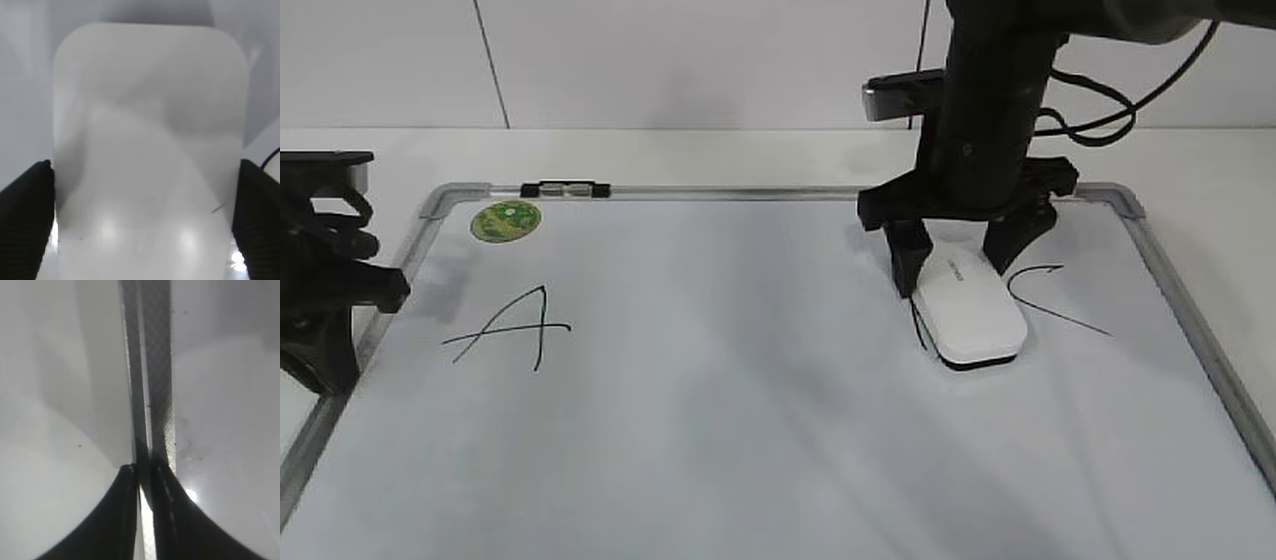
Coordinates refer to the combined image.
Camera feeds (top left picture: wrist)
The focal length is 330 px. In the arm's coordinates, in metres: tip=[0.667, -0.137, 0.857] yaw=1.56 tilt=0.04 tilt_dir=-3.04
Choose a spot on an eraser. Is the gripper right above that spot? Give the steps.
Eraser: at (149, 152)
Where the gripper would land: (140, 181)
Offset right in the image ≈ 0.003 m
Offset up in the image ≈ 0.015 m
Image right, in the arm's axes = (cos(yaw), sin(yaw)) = (cos(1.56), sin(1.56)) = (0.011, 1.000)
Image up, in the arm's axes = (-sin(yaw), cos(yaw)) = (-1.000, 0.011)
Move = offset right · image right + offset up · image up = 0.003 · (0.011, 1.000) + 0.015 · (-1.000, 0.011) = (-0.015, 0.003) m
New position = tip + move = (0.667, -0.137) + (-0.015, 0.003) = (0.652, -0.134) m
Distance to move = √((-0.015)² + 0.003²) = 0.015 m
Lined up (within 0.02 m)? 0.015 < 0.02, so yes
